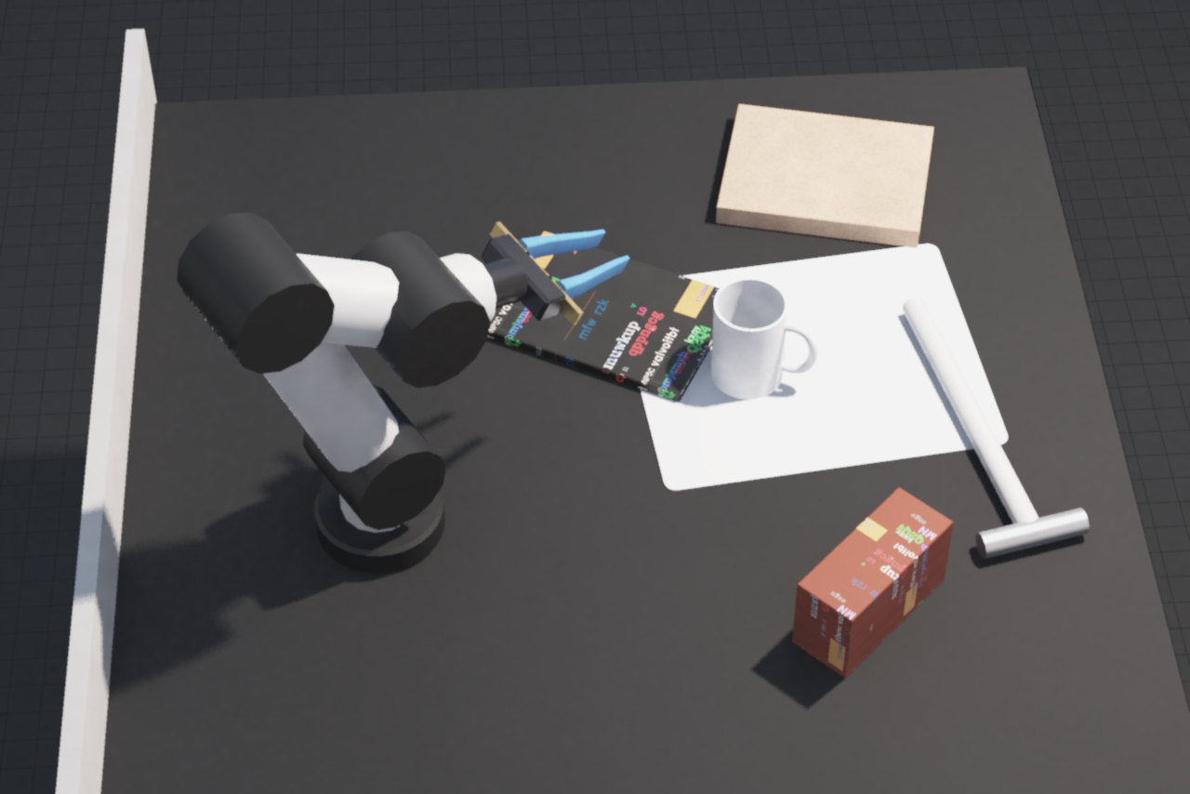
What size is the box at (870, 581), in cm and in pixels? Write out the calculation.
Physical size ≈ 18.6 cm
Edges: (803, 649), (939, 513)
Apparent size = √((939 − 803)² + (649 − 513)²) = 192 px
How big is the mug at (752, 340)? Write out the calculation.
Physical size ≈ 11.9 cm
Edges: (721, 288), (779, 384)
Apparent size = √((779 − 721)² + (384 − 288)²) = 112 px
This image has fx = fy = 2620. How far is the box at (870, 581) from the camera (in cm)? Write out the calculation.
Depth = focal length × physical size ÷ apparent size = 2620 × 18.6 ÷ 192 = 253.8 cm
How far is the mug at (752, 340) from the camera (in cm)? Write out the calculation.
Depth = focal length × physical size ÷ apparent size = 2620 × 11.9 ÷ 112 = 278.4 cm
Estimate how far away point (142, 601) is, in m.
2.577
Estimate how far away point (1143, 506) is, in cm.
383.7
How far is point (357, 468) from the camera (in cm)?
250.3
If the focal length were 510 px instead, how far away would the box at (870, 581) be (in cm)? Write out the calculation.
Depth = focal length × physical size ÷ apparent size = 510 × 18.6 ÷ 192 = 49.4 cm
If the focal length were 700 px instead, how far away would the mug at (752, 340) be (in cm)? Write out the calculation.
Depth = focal length × physical size ÷ apparent size = 700 × 11.9 ÷ 112 = 74.4 cm
